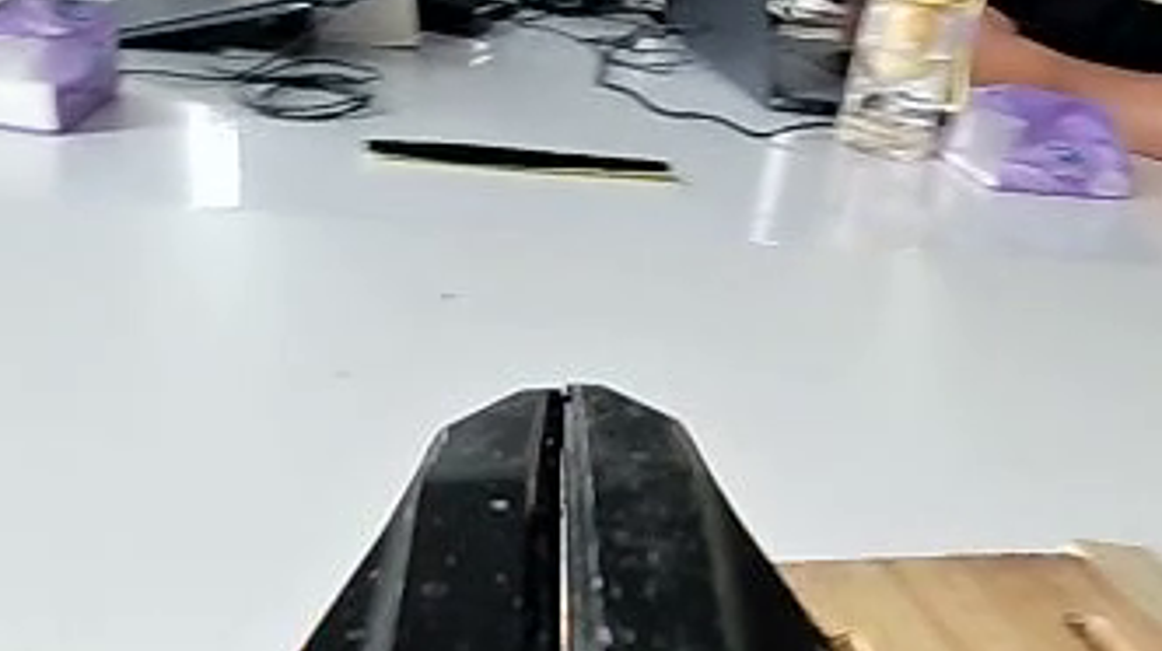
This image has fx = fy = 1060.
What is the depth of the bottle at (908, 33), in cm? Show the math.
True span ≈ 8.7 cm
Endpoints: (863, 23), (972, 47)
Apparent span = √((972 - 863)² + (47 - 23)²) = 112 px
Distance from the camera = focal length × true span / apparent span = 1060 × 8.7 / 112 = 82.3 cm
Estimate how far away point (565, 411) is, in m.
0.090
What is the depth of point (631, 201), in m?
0.688
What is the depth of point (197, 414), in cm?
39.9
